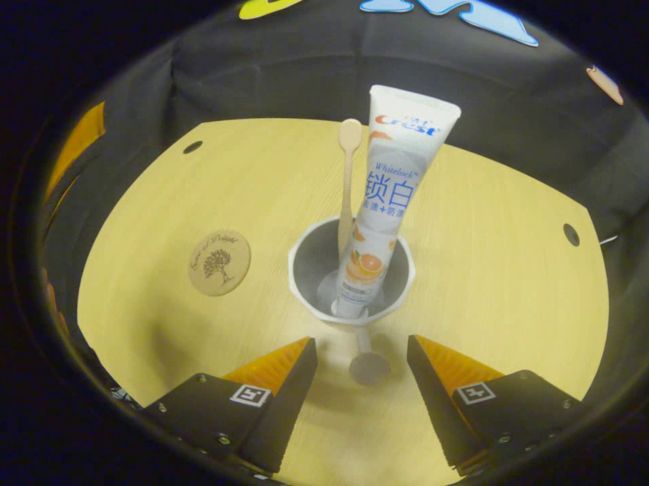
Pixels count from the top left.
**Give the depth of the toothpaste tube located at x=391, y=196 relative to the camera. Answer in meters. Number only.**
0.09

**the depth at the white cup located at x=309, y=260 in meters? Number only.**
0.17

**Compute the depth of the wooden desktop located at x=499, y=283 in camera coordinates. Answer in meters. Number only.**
0.19

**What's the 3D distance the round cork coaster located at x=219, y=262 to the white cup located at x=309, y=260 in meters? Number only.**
0.14

